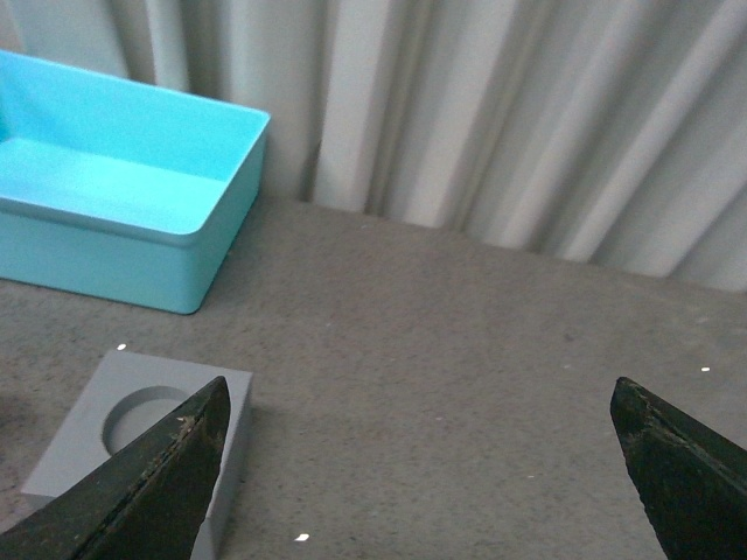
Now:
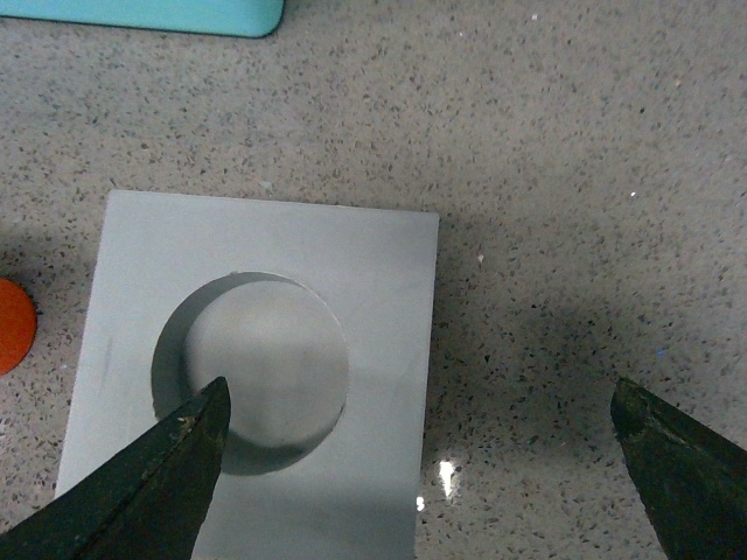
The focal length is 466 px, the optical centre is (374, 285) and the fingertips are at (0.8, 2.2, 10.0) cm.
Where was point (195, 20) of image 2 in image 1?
[151, 299]
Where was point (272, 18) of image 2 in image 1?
[194, 305]
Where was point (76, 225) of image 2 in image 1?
[38, 393]
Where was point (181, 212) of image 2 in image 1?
[138, 360]
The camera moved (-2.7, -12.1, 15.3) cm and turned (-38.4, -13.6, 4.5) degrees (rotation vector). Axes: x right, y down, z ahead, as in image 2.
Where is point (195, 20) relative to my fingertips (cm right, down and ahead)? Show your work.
Match in image 1: (151, 299)
Lens distortion: too large to triangulate
Depth by eye ≈ 20.5 cm
Right of the camera ≈ -8.0 cm
Down from the camera ≈ -11.8 cm
From the fingertips = (right, down, depth) - fingertips = (-8.0, -11.8, 20.5) - (0.8, 2.2, 10.0) = (-8.8, -14.0, 10.5) cm
Between the fingers? no
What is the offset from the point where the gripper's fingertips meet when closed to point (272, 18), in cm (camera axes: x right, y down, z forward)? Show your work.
Match in image 1: (194, 305)
Lens distortion: too large to triangulate
Depth by eye ≈ 20.7 cm
Right of the camera ≈ -4.6 cm
Down from the camera ≈ -12.0 cm
From the fingertips = (right, down, depth) - fingertips = (-4.6, -12.0, 20.7) - (0.8, 2.2, 10.0) = (-5.4, -14.2, 10.7) cm
Between the fingers? no
